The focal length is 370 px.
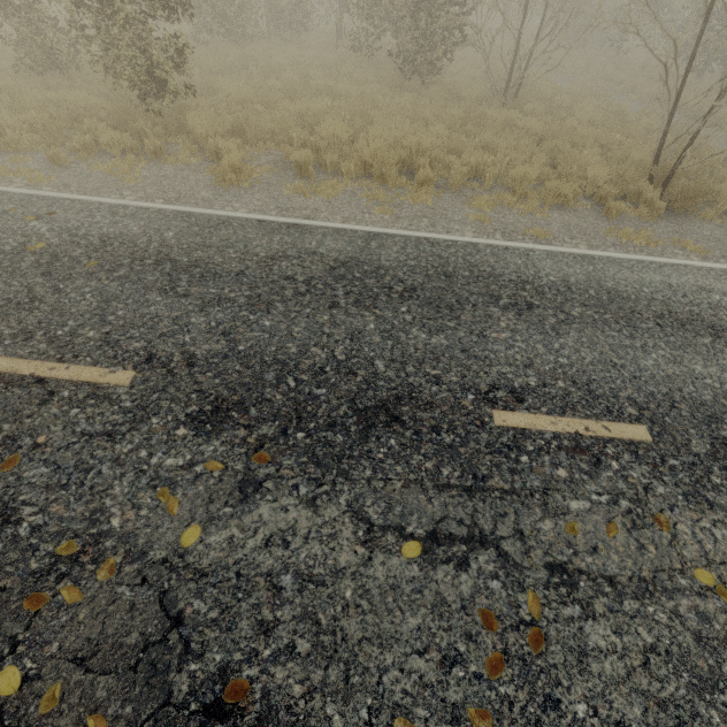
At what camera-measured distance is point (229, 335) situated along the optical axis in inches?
158

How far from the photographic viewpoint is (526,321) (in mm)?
4579

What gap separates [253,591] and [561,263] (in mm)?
5861

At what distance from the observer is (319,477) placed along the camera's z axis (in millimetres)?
3012

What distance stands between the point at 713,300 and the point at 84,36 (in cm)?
1273

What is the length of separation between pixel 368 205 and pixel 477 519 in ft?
19.4

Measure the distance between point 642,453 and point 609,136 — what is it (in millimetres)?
10337

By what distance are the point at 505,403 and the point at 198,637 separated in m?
3.09

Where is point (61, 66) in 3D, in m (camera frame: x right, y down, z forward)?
(-8.53, -8.40, 10.34)

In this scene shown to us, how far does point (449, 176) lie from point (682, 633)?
811 cm

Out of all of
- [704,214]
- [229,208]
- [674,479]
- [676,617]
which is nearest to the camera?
[676,617]

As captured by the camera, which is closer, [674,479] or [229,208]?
[674,479]

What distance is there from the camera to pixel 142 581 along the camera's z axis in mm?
2457

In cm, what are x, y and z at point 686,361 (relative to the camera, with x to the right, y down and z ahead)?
(375, -2, 429)

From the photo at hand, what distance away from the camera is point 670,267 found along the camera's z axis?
19.4 ft

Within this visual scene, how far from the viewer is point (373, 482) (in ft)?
9.91

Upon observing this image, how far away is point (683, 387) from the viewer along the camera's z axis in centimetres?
401

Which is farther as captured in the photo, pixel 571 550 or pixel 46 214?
pixel 46 214

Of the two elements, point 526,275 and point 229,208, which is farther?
point 229,208

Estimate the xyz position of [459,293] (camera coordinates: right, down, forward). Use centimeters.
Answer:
(127, -93, 489)

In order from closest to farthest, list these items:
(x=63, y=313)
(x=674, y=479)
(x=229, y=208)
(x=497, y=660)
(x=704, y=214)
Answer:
1. (x=497, y=660)
2. (x=674, y=479)
3. (x=63, y=313)
4. (x=229, y=208)
5. (x=704, y=214)

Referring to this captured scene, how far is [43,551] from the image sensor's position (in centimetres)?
252

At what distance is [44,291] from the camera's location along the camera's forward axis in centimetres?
427
